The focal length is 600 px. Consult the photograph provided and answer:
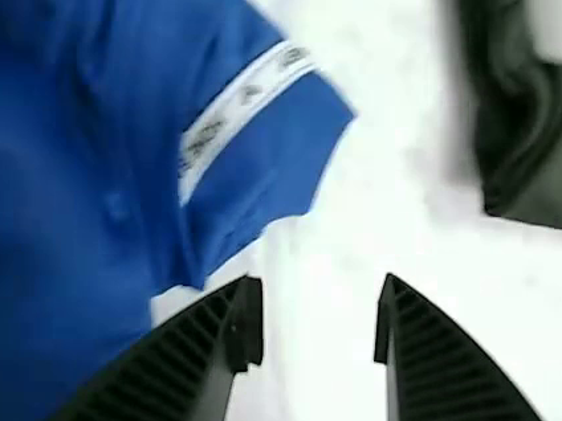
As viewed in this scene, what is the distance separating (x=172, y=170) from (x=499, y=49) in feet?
0.317

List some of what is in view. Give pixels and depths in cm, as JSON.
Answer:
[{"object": "blue shirt", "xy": [37, 159], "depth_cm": 13.7}]

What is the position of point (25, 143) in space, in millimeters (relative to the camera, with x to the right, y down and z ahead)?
(-58, -15, 137)

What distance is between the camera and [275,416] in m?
0.218

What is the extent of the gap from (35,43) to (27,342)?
0.228 ft

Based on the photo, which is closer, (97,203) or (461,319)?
(97,203)

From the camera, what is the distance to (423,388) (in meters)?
0.096

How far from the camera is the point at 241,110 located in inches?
6.18

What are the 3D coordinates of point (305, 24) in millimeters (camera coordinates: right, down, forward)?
(7, -52, 168)

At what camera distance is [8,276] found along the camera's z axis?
13.0cm

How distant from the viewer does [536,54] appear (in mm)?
167

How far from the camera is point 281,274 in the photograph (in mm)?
197

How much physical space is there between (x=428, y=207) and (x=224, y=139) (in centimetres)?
6.9

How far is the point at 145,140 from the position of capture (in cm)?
15.8

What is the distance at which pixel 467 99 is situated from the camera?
0.173 m

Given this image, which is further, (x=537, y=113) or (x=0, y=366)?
(x=537, y=113)

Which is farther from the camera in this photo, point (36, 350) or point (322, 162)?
point (322, 162)

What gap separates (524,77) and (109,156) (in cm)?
11.7
